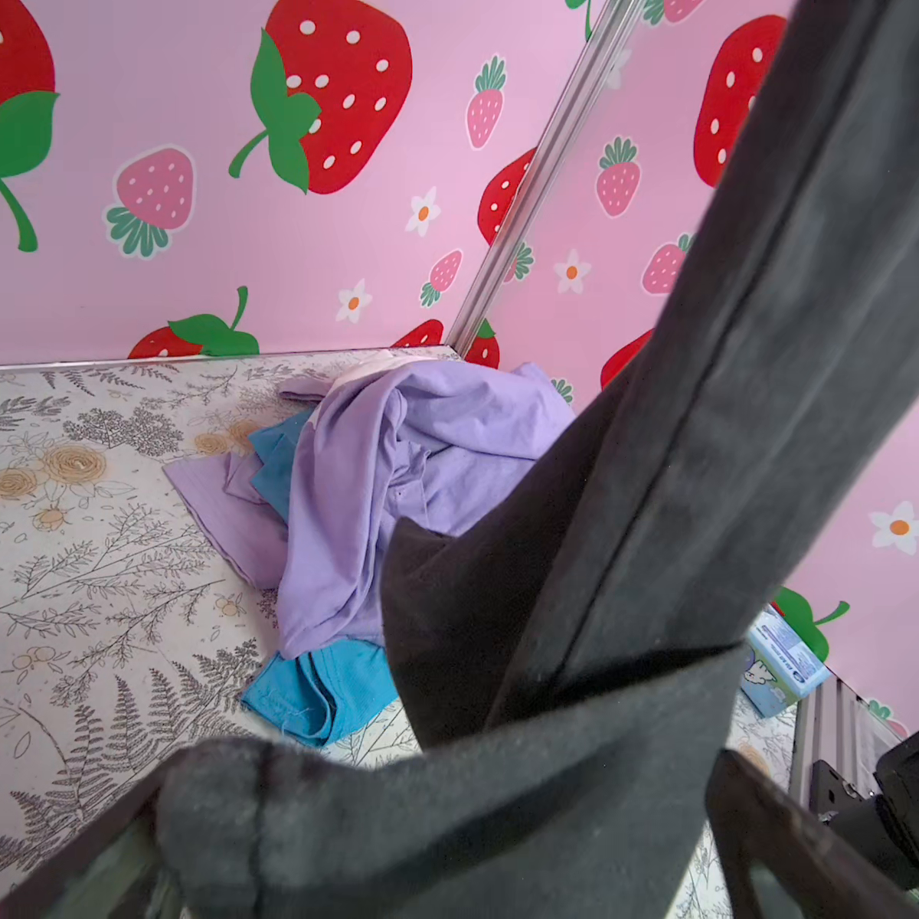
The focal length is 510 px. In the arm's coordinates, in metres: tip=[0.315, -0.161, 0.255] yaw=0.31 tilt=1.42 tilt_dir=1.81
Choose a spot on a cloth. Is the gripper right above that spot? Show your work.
Cloth: pixel (319, 694)
Spot straight below the gripper: below the image
Gap right in the image ≈ 0.002 m
Gap up in the image ≈ 0.154 m
Image right, in the arm's axes = (cos(yaw), sin(yaw)) = (cos(0.31), sin(0.31)) = (0.952, 0.305)
Image up, in the arm's axes = (-sin(yaw), cos(yaw)) = (-0.305, 0.952)
Move = gap right × image right + gap up × image up = 0.002 × (0.952, 0.305) + 0.154 × (-0.305, 0.952) = (-0.045, 0.147) m
Target = tip + move = (0.315, -0.161) + (-0.045, 0.147) = (0.270, -0.014) m
Length of the move = √((-0.045)² + 0.147²) = 0.154 m
Lined up (within 0.02 m)? 0.154 ≥ 0.02, so no
